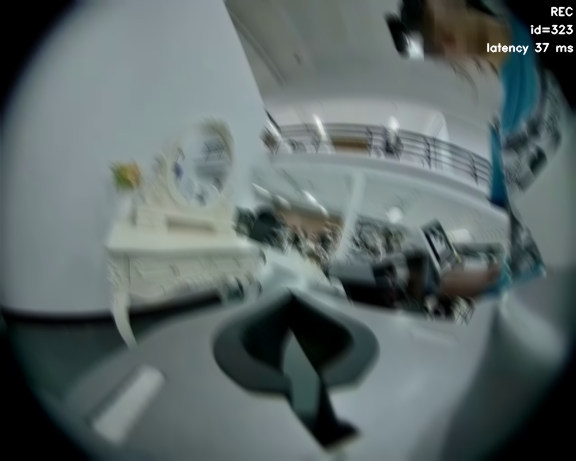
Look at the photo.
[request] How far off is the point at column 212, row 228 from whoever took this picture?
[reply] 98 centimetres
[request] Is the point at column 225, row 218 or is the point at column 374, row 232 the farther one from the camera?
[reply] the point at column 374, row 232
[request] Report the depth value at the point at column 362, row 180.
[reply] 240 centimetres
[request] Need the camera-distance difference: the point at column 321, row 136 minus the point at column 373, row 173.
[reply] 77 centimetres
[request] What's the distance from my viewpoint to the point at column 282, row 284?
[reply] 229 centimetres
